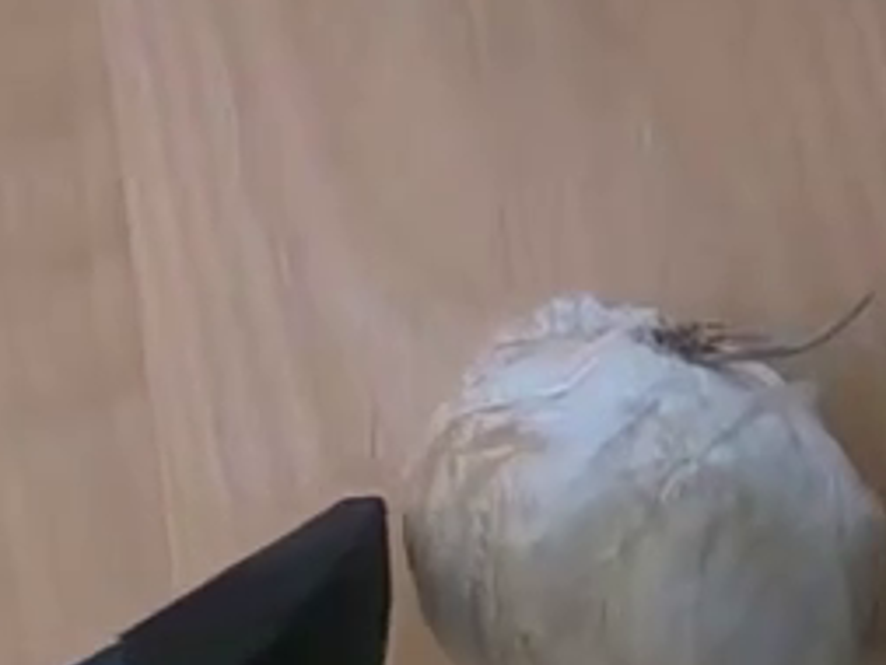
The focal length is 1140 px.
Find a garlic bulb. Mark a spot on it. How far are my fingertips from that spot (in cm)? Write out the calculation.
Where the fingertips would meet: pixel (657, 570), depth ≈ 11.0 cm
Garlic bulb: pixel (642, 544), depth ≈ 8.9 cm
Ahead = object depth - fingertip depth = 8.9 - 11.0 = -2.1 cm
Right of the fingertips ≈ -0.3 cm
Down from the fingertips ≈ -0.6 cm
Total distance = sqrt(ahead^2 + right^2 + down^2) = sqrt((-2.1)^2 + (-0.3)^2 + (-0.6)^2) = 2.2 cm
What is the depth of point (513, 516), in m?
0.092
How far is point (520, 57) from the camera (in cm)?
13.3
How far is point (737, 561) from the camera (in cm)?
9.1
